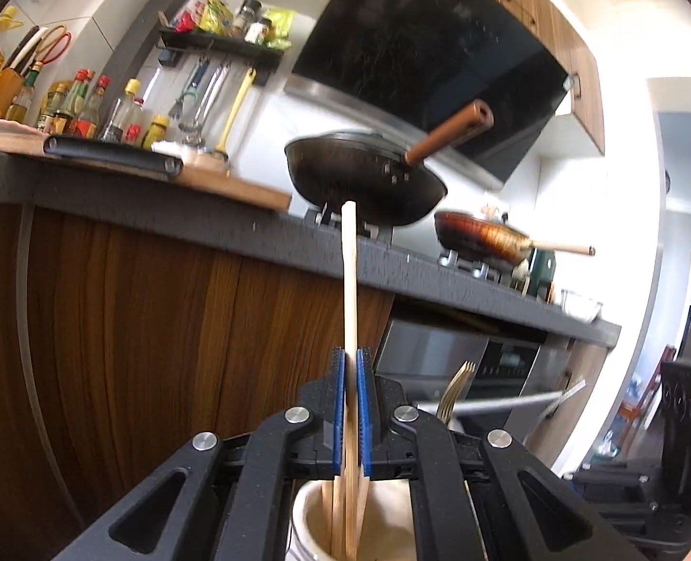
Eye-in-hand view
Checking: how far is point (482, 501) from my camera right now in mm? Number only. 55
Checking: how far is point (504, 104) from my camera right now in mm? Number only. 798
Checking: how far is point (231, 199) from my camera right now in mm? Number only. 245
